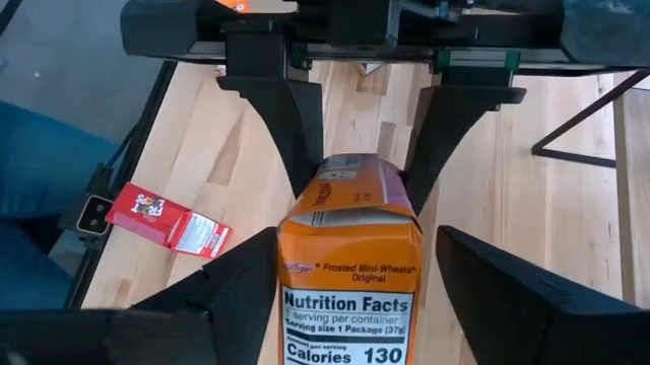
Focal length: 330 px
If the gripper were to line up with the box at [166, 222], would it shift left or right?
left
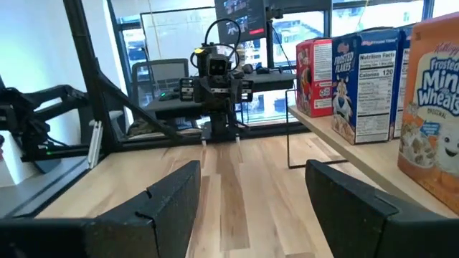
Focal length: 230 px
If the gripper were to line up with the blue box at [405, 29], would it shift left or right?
right
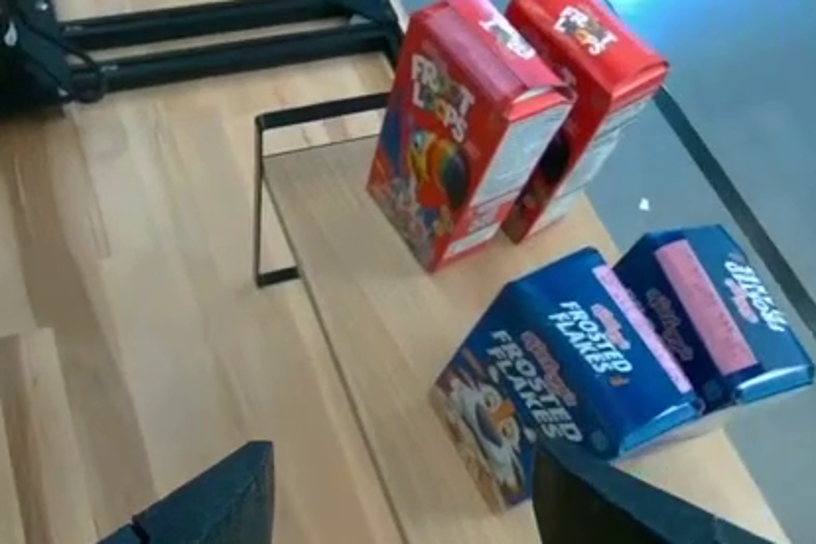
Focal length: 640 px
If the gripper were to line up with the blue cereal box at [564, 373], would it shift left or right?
right
